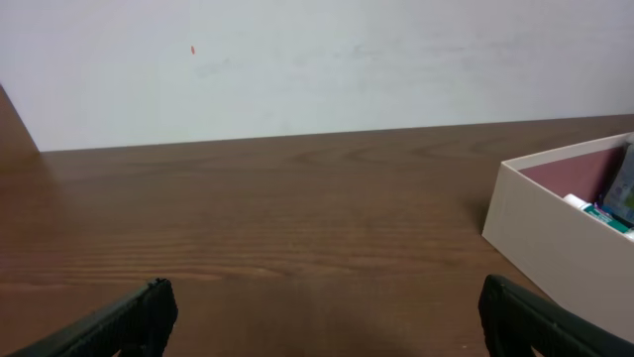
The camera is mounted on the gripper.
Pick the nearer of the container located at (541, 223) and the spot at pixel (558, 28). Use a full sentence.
Checking the container located at (541, 223) against the spot at pixel (558, 28), the one with less depth is the container located at (541, 223).
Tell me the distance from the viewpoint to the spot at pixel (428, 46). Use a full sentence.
The depth at the spot at pixel (428, 46) is 534mm.
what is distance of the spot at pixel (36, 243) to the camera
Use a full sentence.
In camera coordinates, the spot at pixel (36, 243) has a depth of 392mm.
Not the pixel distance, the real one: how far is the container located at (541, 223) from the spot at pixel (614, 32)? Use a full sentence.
As the crow flies, the container located at (541, 223) to the spot at pixel (614, 32) is 473mm.
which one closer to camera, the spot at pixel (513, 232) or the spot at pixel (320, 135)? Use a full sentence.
The nearer to the camera, of the spot at pixel (513, 232) and the spot at pixel (320, 135), is the spot at pixel (513, 232).
